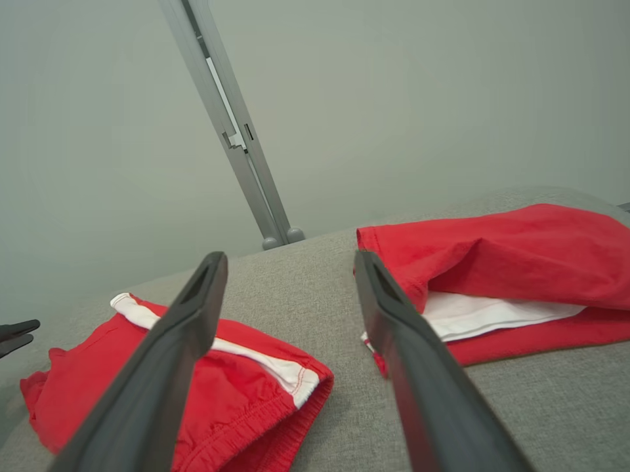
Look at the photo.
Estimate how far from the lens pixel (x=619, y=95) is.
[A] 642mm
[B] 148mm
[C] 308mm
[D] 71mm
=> A
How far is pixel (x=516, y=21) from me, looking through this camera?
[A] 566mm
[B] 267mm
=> A
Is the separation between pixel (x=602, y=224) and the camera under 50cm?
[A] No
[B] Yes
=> B
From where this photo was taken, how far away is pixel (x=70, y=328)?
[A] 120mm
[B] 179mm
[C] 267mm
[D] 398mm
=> D
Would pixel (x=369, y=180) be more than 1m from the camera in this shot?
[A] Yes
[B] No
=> B
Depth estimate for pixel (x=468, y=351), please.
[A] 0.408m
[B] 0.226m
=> B
